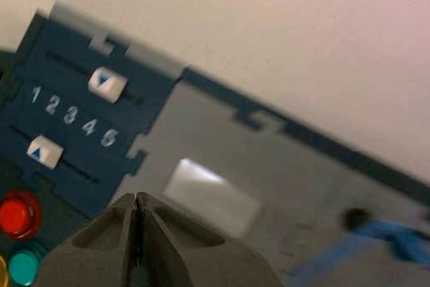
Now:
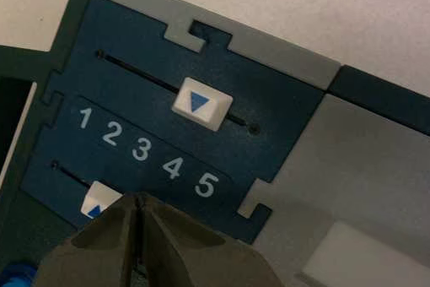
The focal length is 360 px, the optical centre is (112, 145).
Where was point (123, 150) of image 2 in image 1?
[59, 116]
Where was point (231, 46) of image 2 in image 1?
[126, 54]
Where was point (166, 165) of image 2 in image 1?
[85, 125]
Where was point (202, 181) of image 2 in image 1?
[106, 136]
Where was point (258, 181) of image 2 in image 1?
[139, 134]
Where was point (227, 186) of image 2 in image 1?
[120, 138]
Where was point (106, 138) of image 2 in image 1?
[48, 107]
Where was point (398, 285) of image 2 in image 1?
[215, 197]
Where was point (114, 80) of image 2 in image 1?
[56, 70]
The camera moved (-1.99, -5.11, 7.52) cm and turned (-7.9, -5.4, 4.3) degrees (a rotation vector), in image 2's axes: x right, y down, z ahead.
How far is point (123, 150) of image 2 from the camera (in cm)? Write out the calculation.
Same point in image 1: (59, 116)
Lens distortion: small
Corrected for the turn = (59, 116) rotated by (7.9, 5.4, -4.3) degrees = (89, 69)
Parallax in y = 69 − 150 = -81 px
Pixels from centre = 69 − 145 = -76 px
Depth = (focal length × move down − pixels from centre × move ahead) ÷ parallax = (360 × (-5.11) − (-76) × 7.52) ÷ (-81) = (-1839.6 − (-571.52)) ÷ (-81) = -1268.08 ÷ (-81) = 15.7 cm
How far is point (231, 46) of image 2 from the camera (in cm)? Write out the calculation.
Same point in image 1: (126, 54)
Lens distortion: small
Corrected for the turn = (126, 54) rotated by (7.9, 5.4, -4.3) degrees = (152, -4)
Parallax in x = 152 − 231 = -79 px
Pixels from centre = 152 − 112 = 40 px
Depth = (focal length × move right − pixels from centre × move ahead) ÷ parallax = (360 × (-1.99) − 40 × 7.52) ÷ (-79) = (-716.4 − 300.8) ÷ (-79) = -1017.2 ÷ (-79) = 12.9 cm
